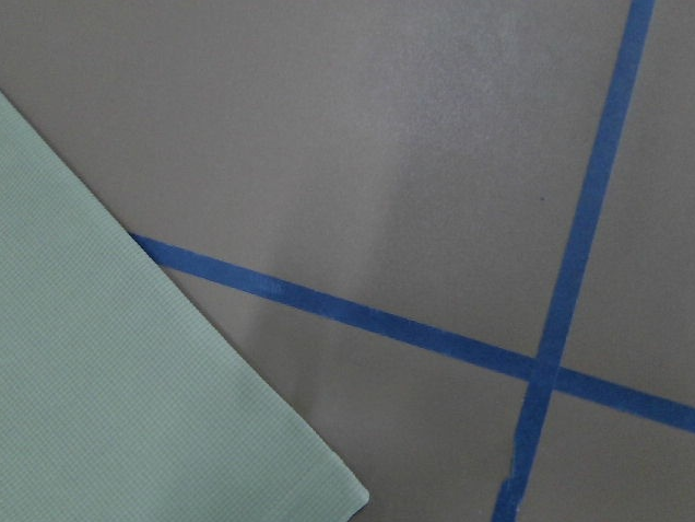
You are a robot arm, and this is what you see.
| the point at column 109, row 70 depth (from camera) (metres) | 0.238 |
| the point at column 508, row 101 camera distance (metres) | 0.222 |
| the point at column 521, row 478 camera distance (metres) | 0.201 |
